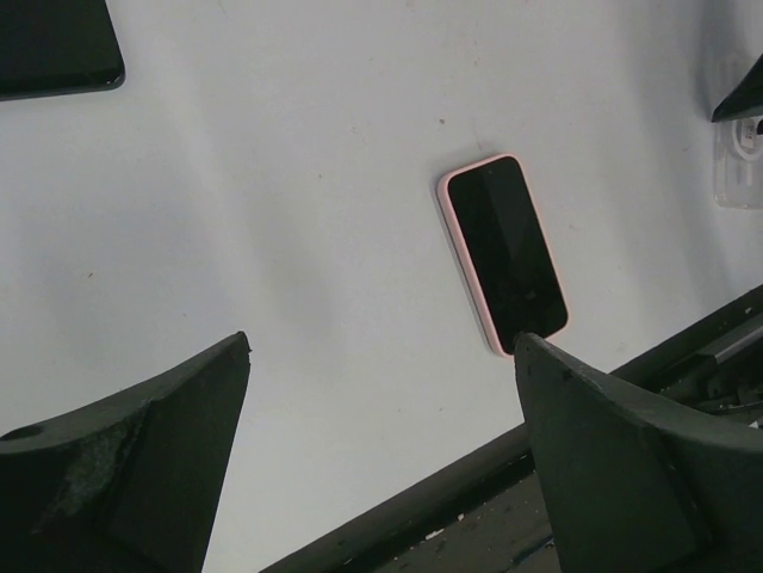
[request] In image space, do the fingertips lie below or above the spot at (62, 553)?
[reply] above
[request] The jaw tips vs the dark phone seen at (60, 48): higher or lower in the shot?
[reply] lower
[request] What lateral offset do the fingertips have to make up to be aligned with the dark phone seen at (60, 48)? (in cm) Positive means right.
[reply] -17.9
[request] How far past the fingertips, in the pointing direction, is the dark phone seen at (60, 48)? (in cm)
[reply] 18.6
